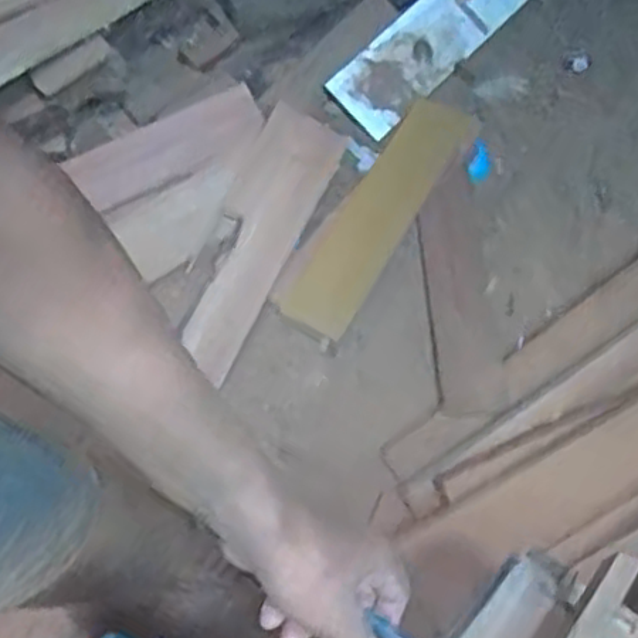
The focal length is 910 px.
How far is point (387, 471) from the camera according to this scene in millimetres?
1322

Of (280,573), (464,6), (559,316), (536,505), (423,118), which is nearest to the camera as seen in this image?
(280,573)

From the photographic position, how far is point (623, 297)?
1390 mm

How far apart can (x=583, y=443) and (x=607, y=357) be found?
0.16 m

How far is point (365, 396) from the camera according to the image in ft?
4.60

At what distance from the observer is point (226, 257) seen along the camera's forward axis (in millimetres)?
1448

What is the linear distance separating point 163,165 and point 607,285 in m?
0.74

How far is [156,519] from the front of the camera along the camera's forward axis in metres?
1.13

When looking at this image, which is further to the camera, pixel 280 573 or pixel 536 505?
pixel 536 505

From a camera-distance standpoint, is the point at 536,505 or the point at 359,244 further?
the point at 359,244

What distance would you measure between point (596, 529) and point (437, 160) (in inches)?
25.38

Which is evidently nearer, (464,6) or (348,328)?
(348,328)

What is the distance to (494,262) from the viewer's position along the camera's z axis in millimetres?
1448

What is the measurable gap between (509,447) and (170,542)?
1.561 ft

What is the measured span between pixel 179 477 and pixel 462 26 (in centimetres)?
135.7

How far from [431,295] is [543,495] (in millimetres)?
376

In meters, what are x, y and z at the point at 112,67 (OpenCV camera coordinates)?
(-0.315, -0.384, 1.413)

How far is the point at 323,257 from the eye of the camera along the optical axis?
1516mm

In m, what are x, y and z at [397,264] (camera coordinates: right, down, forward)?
(0.127, -0.088, 1.469)

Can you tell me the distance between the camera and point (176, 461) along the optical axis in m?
0.48

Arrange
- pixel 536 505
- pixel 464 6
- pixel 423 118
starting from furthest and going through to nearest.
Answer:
pixel 464 6 > pixel 423 118 > pixel 536 505

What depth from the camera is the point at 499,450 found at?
4.117 ft

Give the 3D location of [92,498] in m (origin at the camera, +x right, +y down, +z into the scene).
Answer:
(-0.171, 0.136, 0.693)
